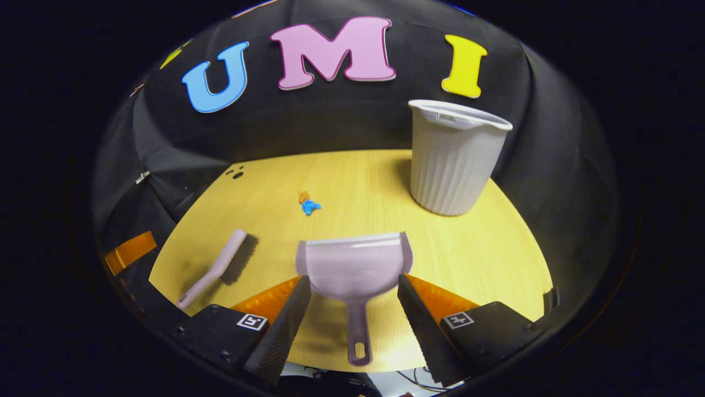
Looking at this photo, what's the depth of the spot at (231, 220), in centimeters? Somewhere near 39.6 cm.
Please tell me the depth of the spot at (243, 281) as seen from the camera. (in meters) I'd estimate 0.262 m.
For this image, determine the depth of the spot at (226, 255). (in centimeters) Depth: 25.6 cm.
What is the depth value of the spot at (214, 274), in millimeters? That's 225 mm.
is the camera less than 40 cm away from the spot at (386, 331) Yes
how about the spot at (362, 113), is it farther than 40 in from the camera No
